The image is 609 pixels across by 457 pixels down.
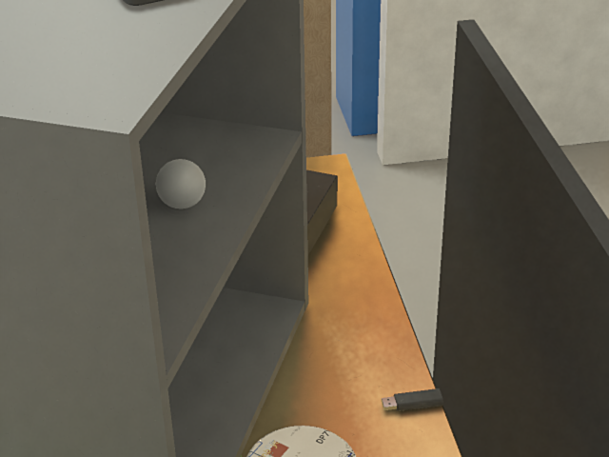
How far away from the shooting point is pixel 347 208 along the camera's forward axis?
1287 millimetres

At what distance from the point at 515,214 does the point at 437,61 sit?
119.6cm

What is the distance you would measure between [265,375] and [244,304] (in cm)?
10.5

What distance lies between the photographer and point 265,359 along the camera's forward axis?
42.09 inches

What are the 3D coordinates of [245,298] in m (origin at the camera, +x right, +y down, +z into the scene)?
(-0.058, 0.070, 1.142)

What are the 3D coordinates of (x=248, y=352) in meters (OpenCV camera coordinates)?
(-0.052, 0.117, 1.077)

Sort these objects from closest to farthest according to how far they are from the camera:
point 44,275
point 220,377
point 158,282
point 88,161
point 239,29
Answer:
point 88,161, point 44,275, point 158,282, point 239,29, point 220,377

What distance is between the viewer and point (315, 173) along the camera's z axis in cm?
127.0

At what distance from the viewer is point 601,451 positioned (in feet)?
3.345

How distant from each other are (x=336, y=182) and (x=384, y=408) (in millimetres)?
324

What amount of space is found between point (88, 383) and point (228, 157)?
28.2 centimetres

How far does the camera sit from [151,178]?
3.162 feet

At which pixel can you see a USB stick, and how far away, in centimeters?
[413, 400], 102.7 centimeters

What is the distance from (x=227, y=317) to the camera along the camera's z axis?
3.670 ft

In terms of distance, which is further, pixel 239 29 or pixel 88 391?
pixel 239 29

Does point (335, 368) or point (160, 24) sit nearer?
point (160, 24)

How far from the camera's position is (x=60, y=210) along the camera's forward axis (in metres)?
0.692

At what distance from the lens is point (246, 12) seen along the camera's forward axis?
38.10 inches
